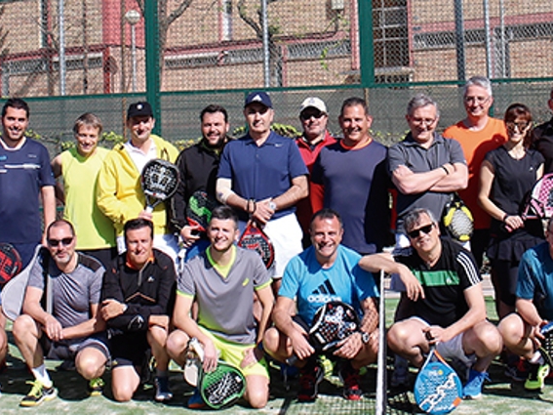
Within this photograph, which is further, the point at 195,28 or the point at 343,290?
the point at 195,28

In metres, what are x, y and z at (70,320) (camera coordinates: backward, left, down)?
(-5.64, 1.29, 0.71)

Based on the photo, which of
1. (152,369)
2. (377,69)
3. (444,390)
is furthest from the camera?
(377,69)

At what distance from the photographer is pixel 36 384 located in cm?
538

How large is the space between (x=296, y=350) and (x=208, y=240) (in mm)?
1198

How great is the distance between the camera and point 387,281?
867 centimetres

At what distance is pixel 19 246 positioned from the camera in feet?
20.9

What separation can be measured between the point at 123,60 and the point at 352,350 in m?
4.18

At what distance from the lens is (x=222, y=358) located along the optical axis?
5.34m

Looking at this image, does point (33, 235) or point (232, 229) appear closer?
point (232, 229)

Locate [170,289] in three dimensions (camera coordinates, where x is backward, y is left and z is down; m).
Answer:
(-5.52, 0.66, 0.51)

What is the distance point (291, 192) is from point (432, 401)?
1.73 m

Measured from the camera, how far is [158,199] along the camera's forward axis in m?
6.03

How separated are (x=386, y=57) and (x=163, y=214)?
9.53 feet

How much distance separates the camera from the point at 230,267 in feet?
17.7

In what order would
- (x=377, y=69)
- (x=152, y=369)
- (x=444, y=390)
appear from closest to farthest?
(x=444, y=390) → (x=152, y=369) → (x=377, y=69)

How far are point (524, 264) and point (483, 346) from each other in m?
0.57

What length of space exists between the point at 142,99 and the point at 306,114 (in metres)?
2.45

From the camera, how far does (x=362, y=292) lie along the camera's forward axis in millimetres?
5316

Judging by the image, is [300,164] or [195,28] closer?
[300,164]

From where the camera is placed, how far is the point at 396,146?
5.69m

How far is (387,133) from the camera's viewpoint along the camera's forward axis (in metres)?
7.79

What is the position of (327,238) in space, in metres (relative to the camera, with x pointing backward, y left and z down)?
(-5.19, -0.30, 0.18)
